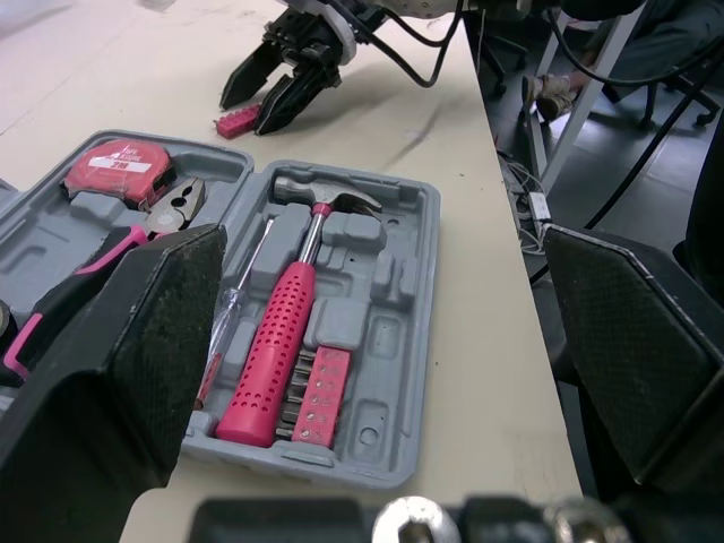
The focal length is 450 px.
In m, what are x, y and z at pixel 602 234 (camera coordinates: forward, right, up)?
(0.085, 0.046, 0.007)

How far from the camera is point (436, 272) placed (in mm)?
264

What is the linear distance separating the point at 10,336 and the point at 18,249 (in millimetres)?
69

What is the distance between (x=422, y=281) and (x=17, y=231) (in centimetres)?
23.5

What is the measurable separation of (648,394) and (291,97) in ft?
1.140

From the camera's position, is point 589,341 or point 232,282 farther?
point 232,282

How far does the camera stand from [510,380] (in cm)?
21.4

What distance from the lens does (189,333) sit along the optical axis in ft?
0.252

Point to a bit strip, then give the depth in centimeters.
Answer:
[317, 389], 19.0 centimeters

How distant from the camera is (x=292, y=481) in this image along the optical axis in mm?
174

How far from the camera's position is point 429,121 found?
399 mm

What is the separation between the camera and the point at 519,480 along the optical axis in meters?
0.179

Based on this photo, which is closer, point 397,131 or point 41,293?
point 41,293

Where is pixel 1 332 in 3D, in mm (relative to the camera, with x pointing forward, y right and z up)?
(202, -166, -29)

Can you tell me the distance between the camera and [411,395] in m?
0.191

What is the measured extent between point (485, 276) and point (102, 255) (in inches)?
8.48

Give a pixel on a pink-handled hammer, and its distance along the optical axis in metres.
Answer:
(282, 341), 0.204 metres

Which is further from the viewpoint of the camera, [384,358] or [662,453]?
[384,358]

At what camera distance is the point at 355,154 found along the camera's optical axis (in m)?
0.354
